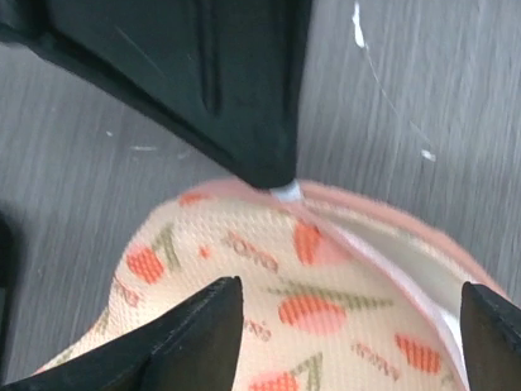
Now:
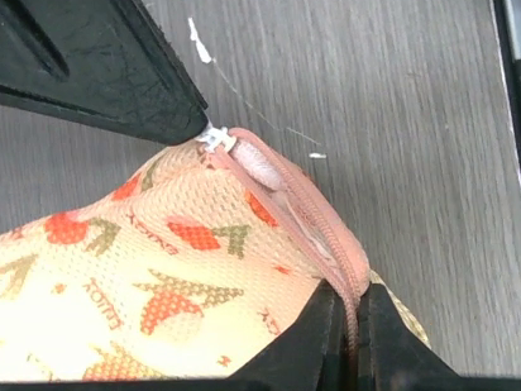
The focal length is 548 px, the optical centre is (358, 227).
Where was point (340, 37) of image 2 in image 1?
[481, 64]
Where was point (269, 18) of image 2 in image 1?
[426, 27]
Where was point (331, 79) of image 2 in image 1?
[462, 96]
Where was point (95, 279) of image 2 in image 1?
hidden
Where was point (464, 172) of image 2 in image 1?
out of view
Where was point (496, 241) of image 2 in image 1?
out of view
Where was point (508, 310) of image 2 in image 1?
out of view
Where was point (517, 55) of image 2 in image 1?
out of view
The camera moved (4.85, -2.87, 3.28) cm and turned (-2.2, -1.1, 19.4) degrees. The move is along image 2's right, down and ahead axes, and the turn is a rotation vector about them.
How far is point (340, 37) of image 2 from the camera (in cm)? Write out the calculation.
Match in image 1: (481, 64)
Lens distortion: small
Without the rotation = (481, 64) rotated by (2.2, 1.1, -19.4) degrees = (428, 6)
Shift in x = 428 − 340 = 88 px
Pixels from centre = 428 − 358 = 70 px
Depth = (focal length × move right − pixels from centre × move ahead) ÷ shift = (548 × 4.85 − 70 × 3.28) ÷ 88 = (2657.8 − 229.6) ÷ 88 = 2428.2 ÷ 88 = 27.6 cm
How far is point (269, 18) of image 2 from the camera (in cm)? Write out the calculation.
Match in image 1: (426, 27)
Lens distortion: small
Without the rotation = (426, 27) rotated by (2.2, 1.1, -19.4) degrees = (363, -10)
Shift in x = 363 − 269 = 94 px
Pixels from centre = 363 − 358 = 5 px
Depth = (focal length × move right − pixels from centre × move ahead) ÷ shift = (548 × 4.85 − 5 × 3.28) ÷ 94 = (2657.8 − 16.4) ÷ 94 = 2641.4 ÷ 94 = 28.1 cm
